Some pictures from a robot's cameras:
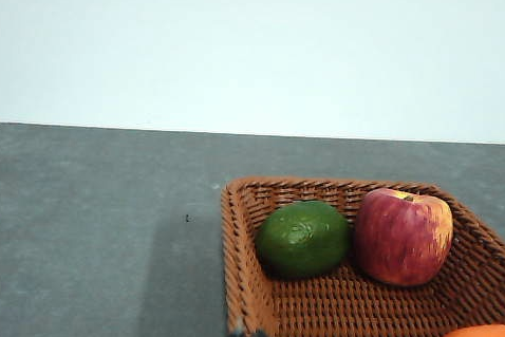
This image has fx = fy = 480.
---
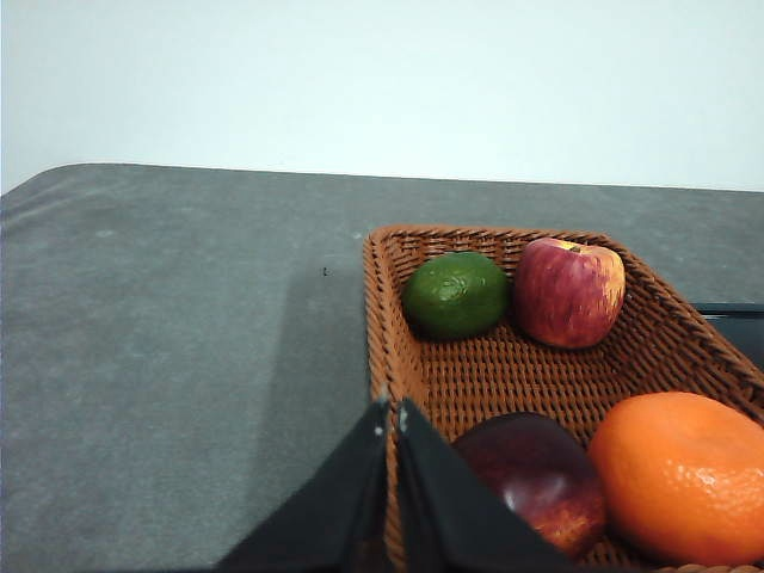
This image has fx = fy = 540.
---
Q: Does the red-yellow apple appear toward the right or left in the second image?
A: Right
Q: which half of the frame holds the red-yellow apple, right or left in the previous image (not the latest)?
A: Right
